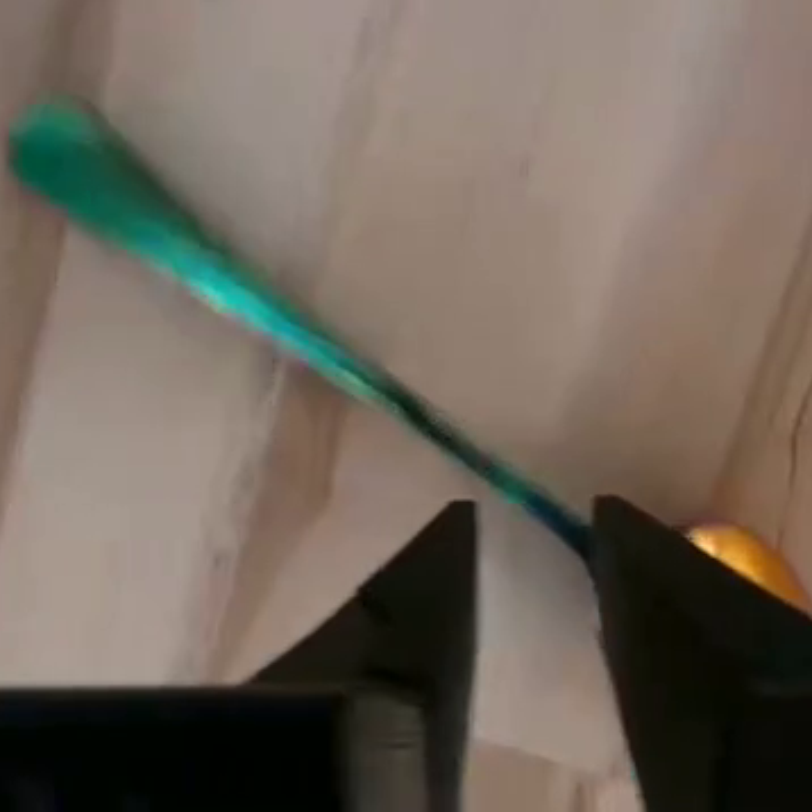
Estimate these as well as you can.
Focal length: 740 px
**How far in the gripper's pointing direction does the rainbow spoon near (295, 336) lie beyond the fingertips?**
~2.6 centimeters.

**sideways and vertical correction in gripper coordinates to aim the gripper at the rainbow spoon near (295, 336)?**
4.0 centimeters to the left and 2.3 centimeters up.

